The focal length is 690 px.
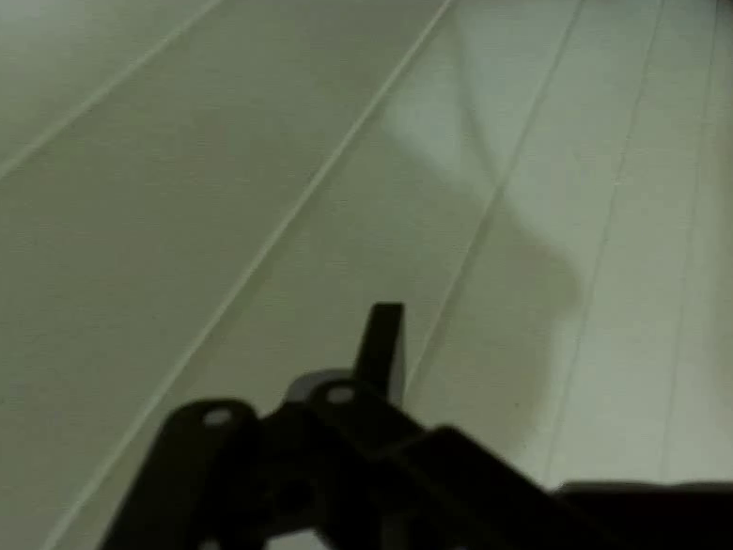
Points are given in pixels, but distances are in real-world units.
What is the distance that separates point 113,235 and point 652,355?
0.30 m

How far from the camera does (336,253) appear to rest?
0.993ft

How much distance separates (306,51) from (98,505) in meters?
0.22

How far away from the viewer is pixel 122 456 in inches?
8.98

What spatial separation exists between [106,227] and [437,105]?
19.7 centimetres

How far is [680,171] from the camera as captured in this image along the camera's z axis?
0.52 m

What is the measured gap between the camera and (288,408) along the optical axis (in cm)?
12.4

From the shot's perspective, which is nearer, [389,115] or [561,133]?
[389,115]

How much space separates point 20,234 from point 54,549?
0.10m

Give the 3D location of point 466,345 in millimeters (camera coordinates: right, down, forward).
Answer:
(48, 33, 323)

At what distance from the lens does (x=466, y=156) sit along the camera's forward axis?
37.6 cm

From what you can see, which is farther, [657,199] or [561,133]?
[657,199]

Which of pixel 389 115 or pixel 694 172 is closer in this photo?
pixel 389 115

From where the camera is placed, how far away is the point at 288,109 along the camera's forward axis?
0.32 metres

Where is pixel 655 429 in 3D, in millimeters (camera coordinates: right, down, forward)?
(163, 87, 375)

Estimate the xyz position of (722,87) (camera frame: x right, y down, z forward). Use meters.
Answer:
(0.351, -0.185, 0.641)

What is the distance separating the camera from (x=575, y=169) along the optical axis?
43.5 centimetres

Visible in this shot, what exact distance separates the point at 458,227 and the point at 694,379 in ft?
0.64

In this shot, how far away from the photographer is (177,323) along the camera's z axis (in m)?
0.25

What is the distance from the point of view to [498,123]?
40.6 centimetres

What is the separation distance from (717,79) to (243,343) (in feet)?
1.92

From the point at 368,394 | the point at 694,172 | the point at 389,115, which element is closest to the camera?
the point at 368,394

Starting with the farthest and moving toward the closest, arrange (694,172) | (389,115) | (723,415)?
(694,172) → (723,415) → (389,115)
